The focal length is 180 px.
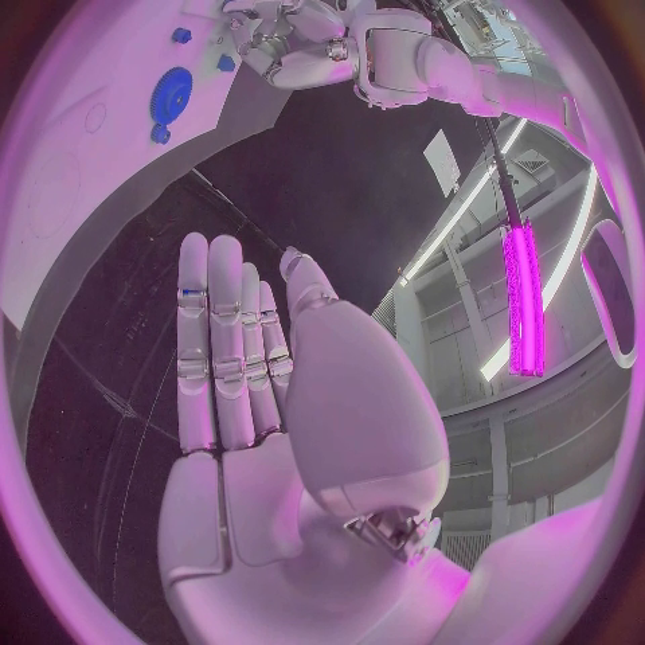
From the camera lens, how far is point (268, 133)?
0.664 metres

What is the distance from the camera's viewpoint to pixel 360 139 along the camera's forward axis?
2.425 ft

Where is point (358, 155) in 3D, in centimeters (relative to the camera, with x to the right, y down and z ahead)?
(21.4, -69.6, 78.0)

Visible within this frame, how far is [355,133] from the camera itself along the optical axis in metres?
0.724

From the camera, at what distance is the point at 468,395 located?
1843 mm

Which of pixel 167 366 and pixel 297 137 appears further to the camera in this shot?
pixel 297 137

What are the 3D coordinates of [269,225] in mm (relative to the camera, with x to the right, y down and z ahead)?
(-248, -405, 879)

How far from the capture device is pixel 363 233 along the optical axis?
990mm

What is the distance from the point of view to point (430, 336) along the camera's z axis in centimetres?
263.9

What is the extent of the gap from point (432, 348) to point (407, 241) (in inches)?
83.08

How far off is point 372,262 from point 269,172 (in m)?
0.731

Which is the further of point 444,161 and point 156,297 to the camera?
point 444,161

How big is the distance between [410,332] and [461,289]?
0.864m

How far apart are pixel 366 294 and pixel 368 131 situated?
2.640 ft

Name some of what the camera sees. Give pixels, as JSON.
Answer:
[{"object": "glowing magenta tube", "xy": [522, 297]}]

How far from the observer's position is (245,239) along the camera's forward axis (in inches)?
32.62

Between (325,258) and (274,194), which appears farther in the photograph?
(325,258)

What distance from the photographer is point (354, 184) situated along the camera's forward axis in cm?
85.3
